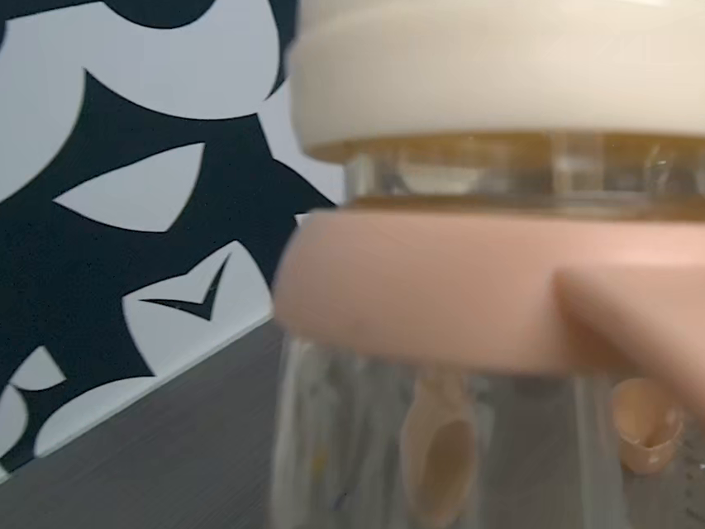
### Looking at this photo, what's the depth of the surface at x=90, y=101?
Roughly 20.6 in.

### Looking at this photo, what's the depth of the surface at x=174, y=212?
Roughly 22.9 in.

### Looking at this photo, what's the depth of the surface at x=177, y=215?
Roughly 23.0 in.

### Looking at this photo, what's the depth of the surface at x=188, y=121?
Roughly 22.2 in.

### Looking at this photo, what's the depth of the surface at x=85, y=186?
Roughly 21.3 in.

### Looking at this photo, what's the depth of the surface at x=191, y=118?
Roughly 22.2 in.

